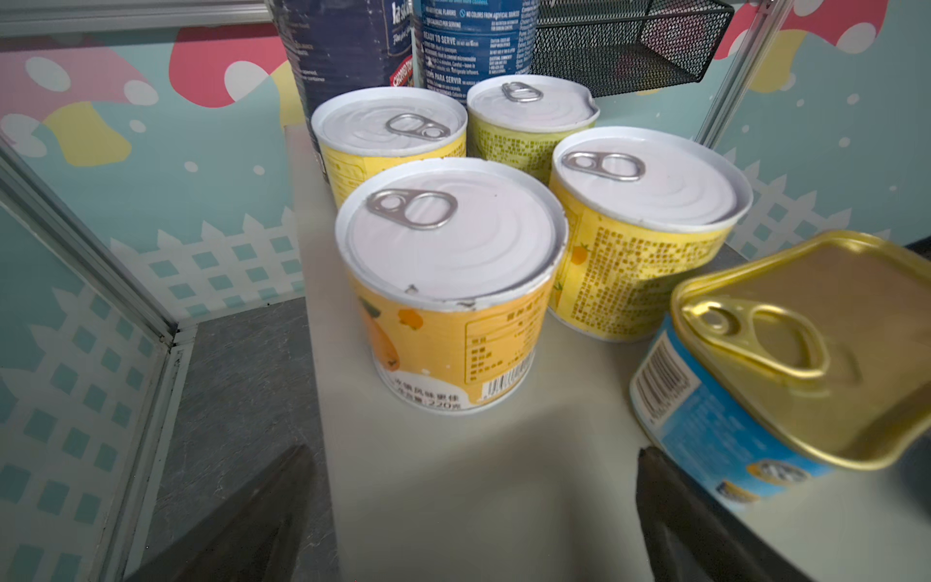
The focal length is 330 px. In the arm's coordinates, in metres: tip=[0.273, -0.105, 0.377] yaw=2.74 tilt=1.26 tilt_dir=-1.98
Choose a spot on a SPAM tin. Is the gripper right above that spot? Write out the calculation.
SPAM tin: at (780, 384)
Where the gripper would land: (468, 491)
Gap right in the picture: about 0.080 m
Gap up in the picture: about 0.010 m
Picture right, in the arm's axes = (cos(yaw), sin(yaw)) = (cos(2.74), sin(2.74)) = (-0.920, 0.391)
Picture up, in the arm's axes = (-sin(yaw), cos(yaw)) = (-0.391, -0.920)
Move = gap right * picture right + gap up * picture up = 0.080 * (-0.920, 0.391) + 0.010 * (-0.391, -0.920) = (-0.078, 0.022) m
Target = tip + move = (0.273, -0.105) + (-0.078, 0.022) = (0.195, -0.083) m
Distance to move = sqrt((-0.078)^2 + 0.022^2) = 0.081 m
Lined up (within 0.02 m)? 0.081 >= 0.02, so no
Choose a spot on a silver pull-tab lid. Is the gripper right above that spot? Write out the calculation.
Silver pull-tab lid: at (389, 202)
Where the gripper would land: (468, 491)
Gap right in the picture: about -0.028 m
Gap up in the picture: about 0.068 m
Picture right, in the arm's axes = (cos(yaw), sin(yaw)) = (cos(2.74), sin(2.74)) = (-0.920, 0.391)
Picture up, in the arm's axes = (-sin(yaw), cos(yaw)) = (-0.391, -0.920)
Move = gap right * picture right + gap up * picture up = -0.028 * (-0.920, 0.391) + 0.068 * (-0.391, -0.920) = (-0.001, -0.074) m
Target = tip + move = (0.273, -0.105) + (-0.001, -0.074) = (0.272, -0.179) m
Distance to move = sqrt((-0.001)^2 + (-0.074)^2) = 0.074 m
Lined up (within 0.02 m)? 0.074 >= 0.02, so no
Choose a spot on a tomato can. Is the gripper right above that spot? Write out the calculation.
Tomato can: at (379, 128)
Where the gripper would land: (468, 491)
Gap right in the picture: about -0.043 m
Gap up in the picture: about 0.129 m
Picture right, in the arm's axes = (cos(yaw), sin(yaw)) = (cos(2.74), sin(2.74)) = (-0.920, 0.391)
Picture up, in the arm's axes = (-sin(yaw), cos(yaw)) = (-0.391, -0.920)
Move = gap right * picture right + gap up * picture up = -0.043 * (-0.920, 0.391) + 0.129 * (-0.391, -0.920) = (-0.011, -0.135) m
Target = tip + move = (0.273, -0.105) + (-0.011, -0.135) = (0.262, -0.240) m
Distance to move = sqrt((-0.011)^2 + (-0.135)^2) = 0.135 m
Lined up (within 0.02 m)? 0.135 >= 0.02, so no
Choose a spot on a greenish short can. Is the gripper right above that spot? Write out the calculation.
Greenish short can: at (525, 110)
Where the gripper would land: (468, 491)
Gap right in the picture: about 0.031 m
Gap up in the picture: about 0.154 m
Picture right, in the arm's axes = (cos(yaw), sin(yaw)) = (cos(2.74), sin(2.74)) = (-0.920, 0.391)
Picture up, in the arm's axes = (-sin(yaw), cos(yaw)) = (-0.391, -0.920)
Move = gap right * picture right + gap up * picture up = 0.031 * (-0.920, 0.391) + 0.154 * (-0.391, -0.920) = (-0.089, -0.130) m
Target = tip + move = (0.273, -0.105) + (-0.089, -0.130) = (0.184, -0.235) m
Distance to move = sqrt((-0.089)^2 + (-0.130)^2) = 0.158 m
Lined up (within 0.02 m)? 0.158 >= 0.02, so no
